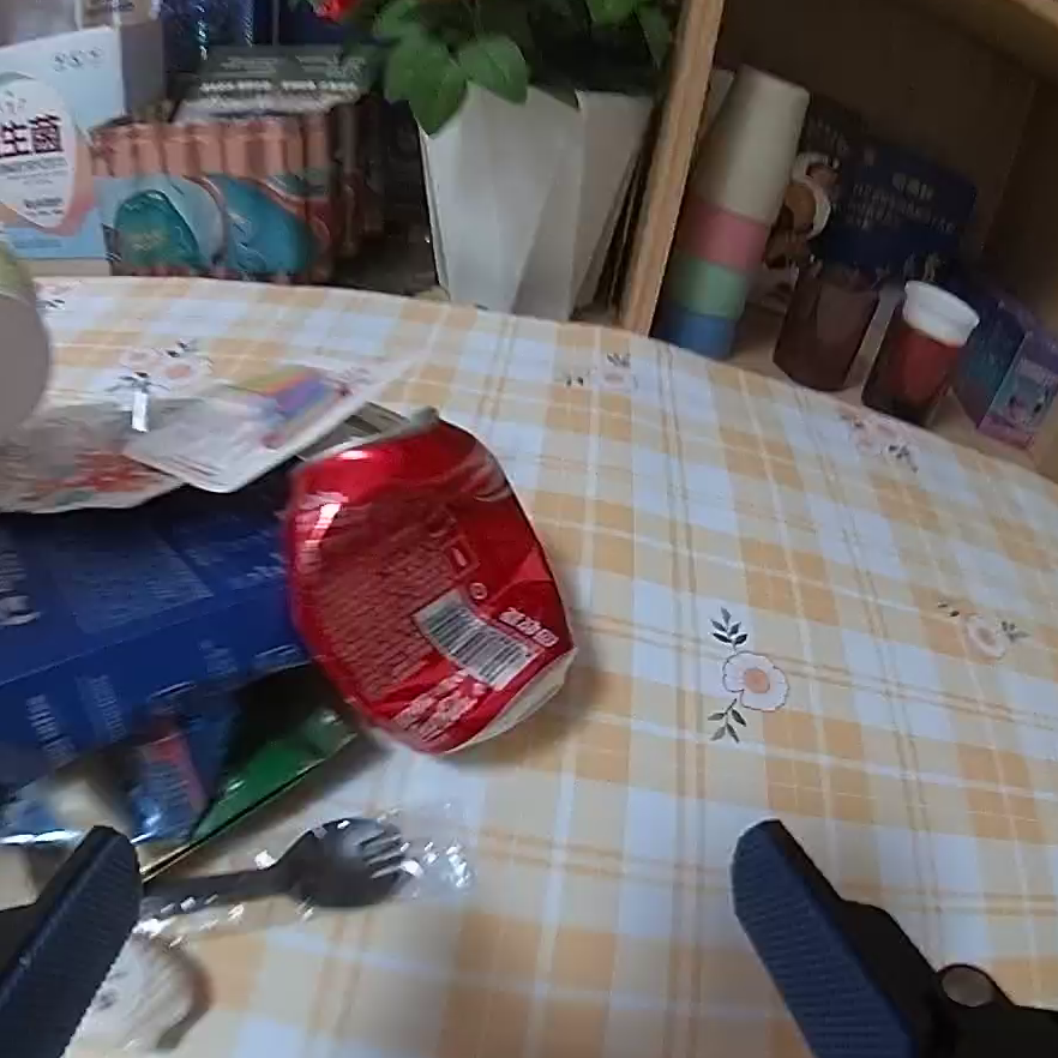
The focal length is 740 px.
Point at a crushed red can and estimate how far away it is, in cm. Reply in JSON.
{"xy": [426, 590], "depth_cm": 23.3}
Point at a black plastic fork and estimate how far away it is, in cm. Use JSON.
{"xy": [308, 860], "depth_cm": 21.9}
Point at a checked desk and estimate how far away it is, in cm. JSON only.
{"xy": [799, 603], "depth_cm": 31.8}
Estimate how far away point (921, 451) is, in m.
0.437
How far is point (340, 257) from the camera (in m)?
0.551
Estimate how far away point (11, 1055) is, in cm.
6.4
